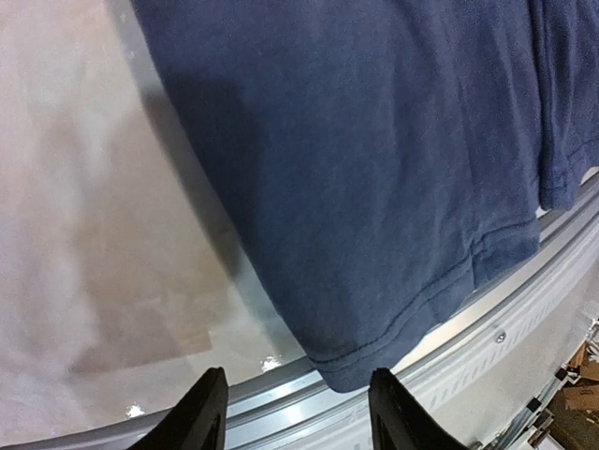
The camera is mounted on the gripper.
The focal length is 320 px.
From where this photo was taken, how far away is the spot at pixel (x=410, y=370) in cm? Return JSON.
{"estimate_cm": 16.2}
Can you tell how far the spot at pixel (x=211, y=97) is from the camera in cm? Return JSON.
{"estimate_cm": 7.0}
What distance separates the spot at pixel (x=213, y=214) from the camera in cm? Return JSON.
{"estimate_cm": 8.9}
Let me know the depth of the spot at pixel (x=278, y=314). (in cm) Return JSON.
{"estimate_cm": 11.0}
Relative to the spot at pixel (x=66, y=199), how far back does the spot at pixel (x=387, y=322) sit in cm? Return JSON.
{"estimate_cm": 3.6}
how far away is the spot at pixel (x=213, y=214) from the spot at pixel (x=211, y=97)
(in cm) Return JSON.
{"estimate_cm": 3.3}
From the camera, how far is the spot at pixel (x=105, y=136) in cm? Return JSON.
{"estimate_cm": 6.9}
